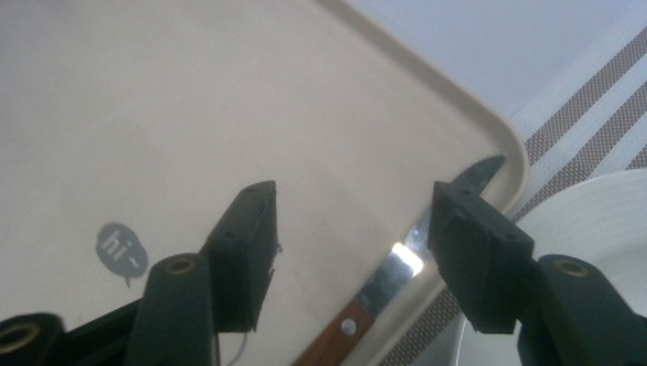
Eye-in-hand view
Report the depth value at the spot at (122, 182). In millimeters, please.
It's roughly 168 millimeters from the lens.
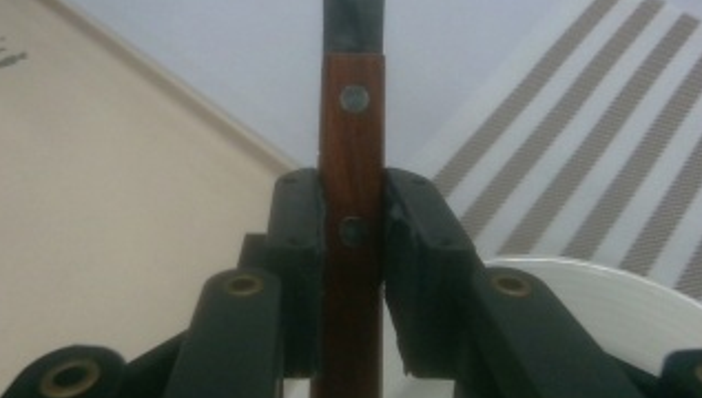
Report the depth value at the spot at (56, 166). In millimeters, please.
It's roughly 237 millimeters from the lens.
